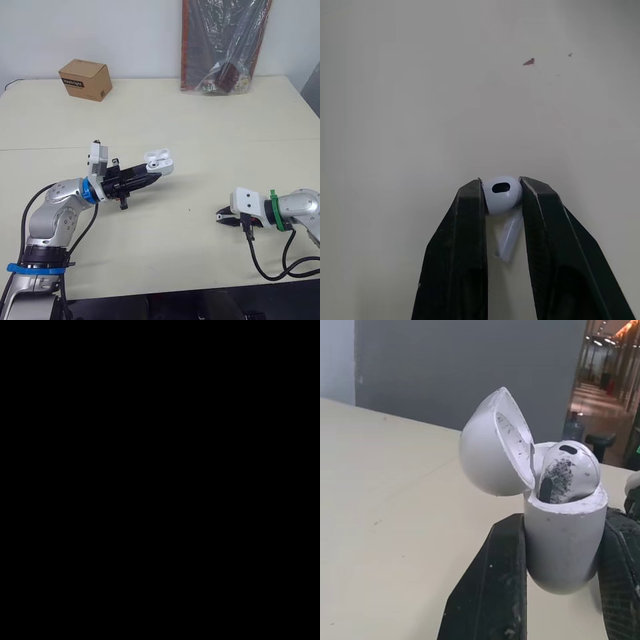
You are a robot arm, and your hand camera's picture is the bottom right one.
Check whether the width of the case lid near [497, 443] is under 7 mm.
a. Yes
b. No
b
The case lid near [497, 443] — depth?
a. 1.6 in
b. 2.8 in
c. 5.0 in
b
